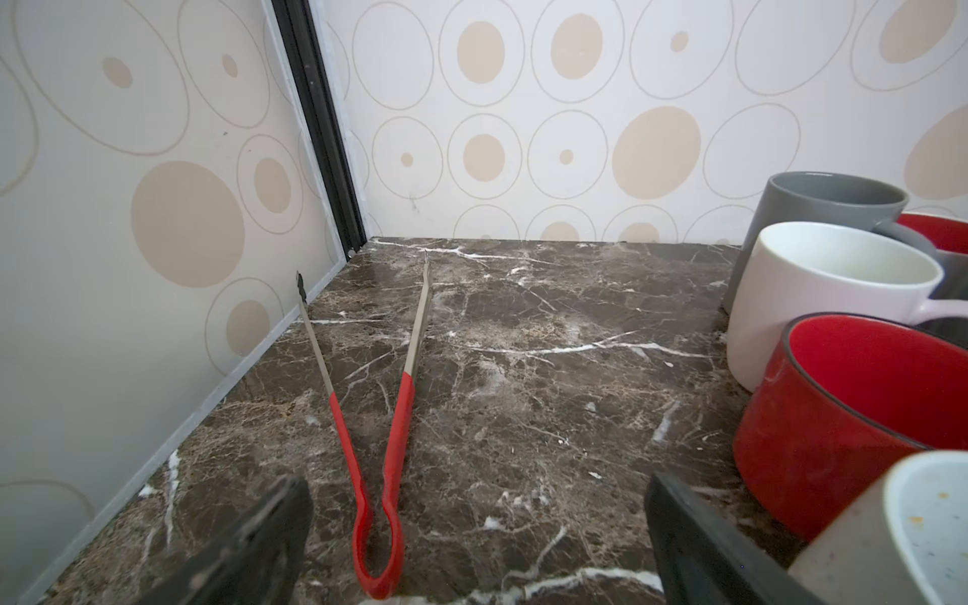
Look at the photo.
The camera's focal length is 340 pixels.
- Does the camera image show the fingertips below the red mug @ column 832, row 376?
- Yes.
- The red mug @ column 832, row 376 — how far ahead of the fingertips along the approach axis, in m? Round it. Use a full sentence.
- Along the tool axis, the red mug @ column 832, row 376 sits beyond the tool tip by 0.09m.
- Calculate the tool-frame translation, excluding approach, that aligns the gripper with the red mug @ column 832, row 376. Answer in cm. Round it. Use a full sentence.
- The in-plane displacement from the gripper axis to the red mug @ column 832, row 376 amounts to 21cm to the right and 4cm down.
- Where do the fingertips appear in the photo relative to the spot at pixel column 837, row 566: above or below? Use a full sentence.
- The fingertips appear above the spot at pixel column 837, row 566 in the photo.
